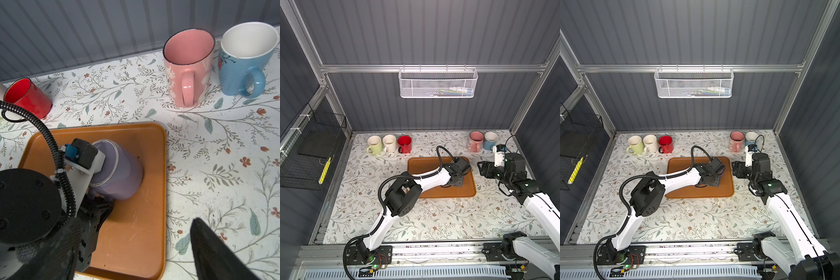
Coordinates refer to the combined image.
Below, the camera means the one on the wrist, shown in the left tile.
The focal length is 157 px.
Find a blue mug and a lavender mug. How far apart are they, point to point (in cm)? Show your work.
Blue mug: pixel (245, 63), depth: about 24.9 cm
Lavender mug: pixel (123, 170), depth: about 25.2 cm
Difference in the image plane: about 25.0 cm
Depth difference = 25.2 - 24.9 = 0.3 cm
Straight-line distance = sqrt(difference in the image plane^2 + depth difference^2) = sqrt(25.0^2 + 0.3^2) = 25.0 cm
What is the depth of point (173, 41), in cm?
29.5
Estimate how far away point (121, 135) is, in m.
0.369
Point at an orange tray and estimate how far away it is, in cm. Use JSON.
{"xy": [138, 230], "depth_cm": 27.3}
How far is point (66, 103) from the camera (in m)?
0.482
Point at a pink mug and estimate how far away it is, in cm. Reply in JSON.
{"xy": [186, 70], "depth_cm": 25.8}
